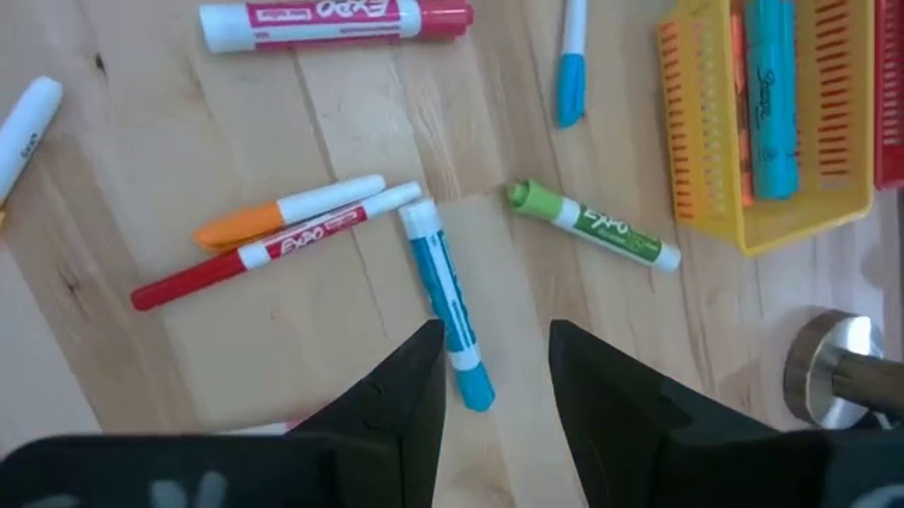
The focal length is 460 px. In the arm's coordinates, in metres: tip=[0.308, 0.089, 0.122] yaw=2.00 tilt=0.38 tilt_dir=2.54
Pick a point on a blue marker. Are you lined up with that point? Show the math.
Blue marker: pixel (445, 302)
Going straight down, the gripper lands at: (388, 250)
Offset right in the picture ≈ 0.026 m
Offset up in the picture ≈ -0.026 m
Picture right, in the arm's axes = (cos(yaw), sin(yaw)) = (cos(2.00), sin(2.00)) = (-0.416, 0.909)
Picture up, in the arm's axes = (-sin(yaw), cos(yaw)) = (-0.909, -0.416)
Move = offset right × picture right + offset up × picture up = 0.026 × (-0.416, 0.909) + (-0.026) × (-0.909, -0.416) = (0.013, 0.034) m
Goal = tip + move = (0.308, 0.089) + (0.013, 0.034) = (0.321, 0.123) m
Length of the move = √(0.013² + 0.034²) = 0.036 m
Lined up (within 0.02 m)? 0.036 ≥ 0.02, so no
